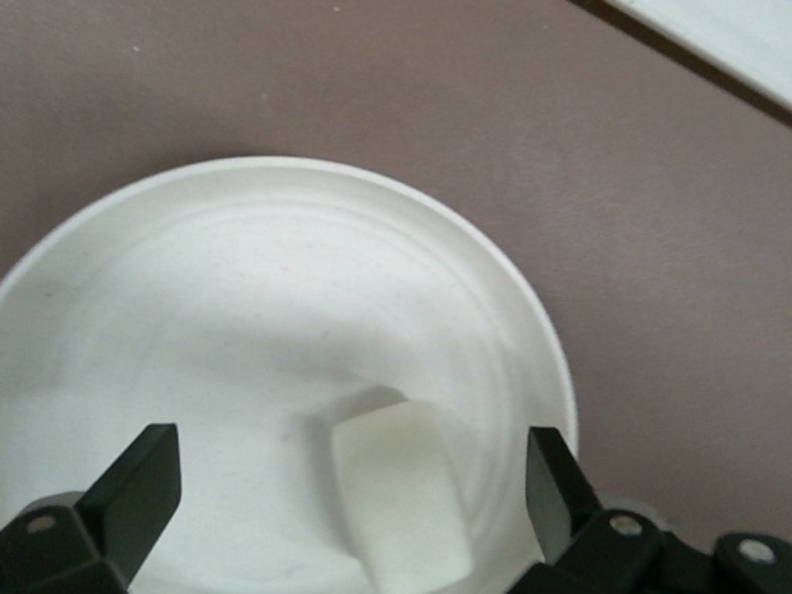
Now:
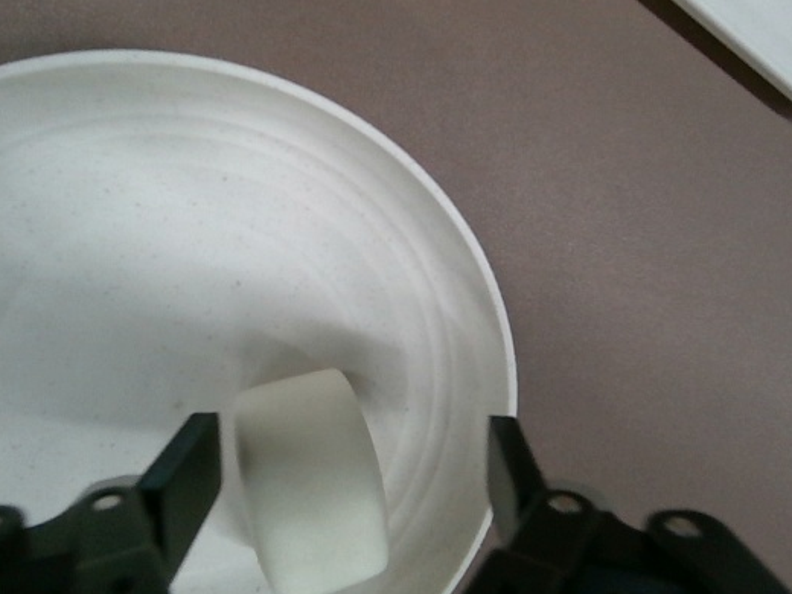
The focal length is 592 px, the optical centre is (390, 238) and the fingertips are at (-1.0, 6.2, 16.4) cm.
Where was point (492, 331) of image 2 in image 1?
[548, 359]
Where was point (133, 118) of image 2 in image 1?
[234, 205]
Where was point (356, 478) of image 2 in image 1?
[439, 494]
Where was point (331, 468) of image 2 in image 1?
[417, 486]
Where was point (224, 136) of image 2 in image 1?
[307, 212]
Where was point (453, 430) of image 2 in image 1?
[521, 448]
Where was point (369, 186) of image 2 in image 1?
[431, 243]
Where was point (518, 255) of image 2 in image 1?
[568, 288]
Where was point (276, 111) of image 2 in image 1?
[348, 190]
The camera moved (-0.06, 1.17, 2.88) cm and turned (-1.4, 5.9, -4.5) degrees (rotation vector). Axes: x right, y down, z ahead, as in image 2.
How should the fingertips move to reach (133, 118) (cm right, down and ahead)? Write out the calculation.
Match in image 1: (234, 205)
Lens distortion: small
Corrected for the turn = (234, 205) rotated by (1.4, -5.9, 4.5) degrees = (170, 174)
Parallax in y = 174 − 118 = 56 px
Pixels from centre = 174 − 238 = -64 px
Depth = (focal length × move down − pixels from centre × move ahead) ÷ parallax = (592 × 1.17 − (-64) × 2.88) ÷ 56 = (692.64 − (-184.32)) ÷ 56 = 876.96 ÷ 56 = 15.7 cm
Right of the camera = (x − centre x) × depth ÷ focal length = (133 − 390) × 15.7 ÷ 592 = -6.8 cm
Down from the camera = (y − centre y) × depth ÷ focal length = (118 − 238) × 15.7 ÷ 592 = -3.2 cm
From the fingertips = (right, down, depth) − fingertips = (-6.8, -3.2, 15.7) − (-1.0, 6.2, 16.4) = (-5.8, -9.4, -0.7) cm
Between the fingers? no
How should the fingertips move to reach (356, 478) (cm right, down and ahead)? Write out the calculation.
Match in image 1: (439, 494)
Lens distortion: small
Corrected for the turn = (439, 494) rotated by (1.4, -5.9, 4.5) degrees = (358, 477)
Parallax in x = 358 − 356 = 2 px, too small to triangulate
Estimated depth ≈ 15.1 cm
Right of the camera = (x − centre x) × depth ÷ focal length = (356 − 390) × 15.1 ÷ 592 = -0.9 cm
Down from the camera = (y − centre y) × depth ÷ focal length = (478 − 238) × 15.1 ÷ 592 = 6.1 cm
From the fingertips = (right, down, depth) − fingertips = (-0.9, 6.1, 15.1) − (-1.0, 6.2, 16.4) = (0.1, -0.1, -1.3) cm
Between the fingers? yes
